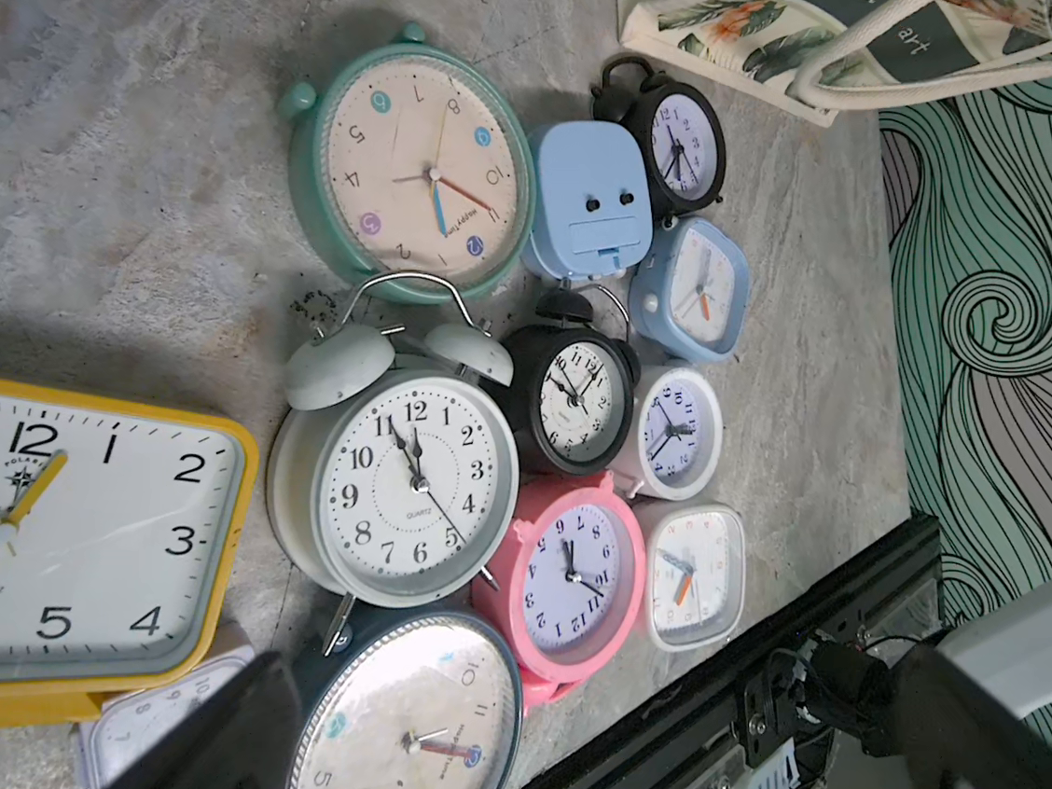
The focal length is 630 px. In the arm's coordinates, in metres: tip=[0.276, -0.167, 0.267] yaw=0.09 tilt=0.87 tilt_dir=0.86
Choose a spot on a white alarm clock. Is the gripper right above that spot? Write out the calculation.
White alarm clock: at (395, 451)
Going straight down, the gripper lands at: (261, 483)
Error right in the image ≈ 0.057 m
Error up in the image ≈ 0.008 m
Image right, in the arm's axes = (cos(yaw), sin(yaw)) = (cos(0.09), sin(0.09)) = (0.996, 0.090)
Image up, in the arm's axes = (-sin(yaw), cos(yaw)) = (-0.090, 0.996)
Move = error right * image right + error up * image up = 0.057 * (0.996, 0.090) + 0.008 * (-0.090, 0.996) = (0.056, 0.013) m
Goal = tip + move = (0.276, -0.167) + (0.056, 0.013) = (0.332, -0.154) m
Length of the move = sqrt(0.056^2 + 0.013^2) = 0.057 m
Lined up (within 0.02 m)? 0.057 >= 0.02, so no
